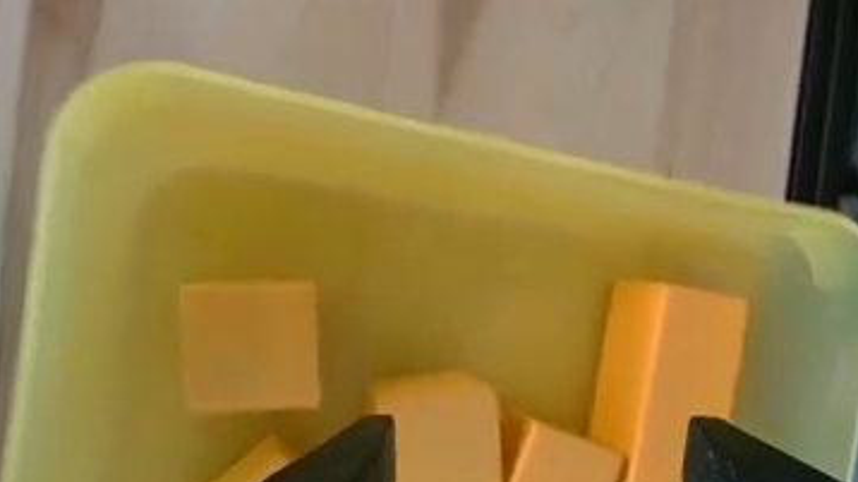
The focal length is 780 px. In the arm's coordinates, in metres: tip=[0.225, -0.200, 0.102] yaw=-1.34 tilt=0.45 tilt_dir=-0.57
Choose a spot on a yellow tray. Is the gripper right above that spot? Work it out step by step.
Yellow tray: at (463, 238)
Spot straight below the gripper: (383, 373)
Gap right in the image ≈ 0.024 m
Gap up in the image ≈ 0.038 m
Image right, in the arm's axes = (cos(yaw), sin(yaw)) = (cos(-1.34), sin(-1.34)) = (0.229, -0.973)
Image up, in the arm's axes = (-sin(yaw), cos(yaw)) = (0.973, 0.229)
Move = gap right × image right + gap up × image up = 0.024 × (0.229, -0.973) + 0.038 × (0.973, 0.229) = (0.042, -0.015) m
Target = tip + move = (0.225, -0.200) + (0.042, -0.015) = (0.267, -0.215) m
Length of the move = √(0.042² + (-0.015)²) = 0.045 m
Lined up (within 0.02 m)? 0.045 ≥ 0.02, so no
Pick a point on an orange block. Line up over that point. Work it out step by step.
Orange block: at (442, 406)
Spot straight below the gripper: (383, 373)
Gap right in the image ≈ 0.010 m
Gap up in the image ≈ -0.006 m
Image right, in the arm's axes = (cos(yaw), sin(yaw)) = (cos(-1.34), sin(-1.34)) = (0.229, -0.973)
Image up, in the arm's axes = (-sin(yaw), cos(yaw)) = (0.973, 0.229)
Move = gap right × image right + gap up × image up = 0.010 × (0.229, -0.973) + (-0.006) × (0.973, 0.229) = (-0.004, -0.011) m
Target = tip + move = (0.225, -0.200) + (-0.004, -0.011) = (0.221, -0.211) m
Length of the move = √((-0.004)² + (-0.011)²) = 0.012 m
Already lined up (within 0.02 m)? 0.012 < 0.02, so yes
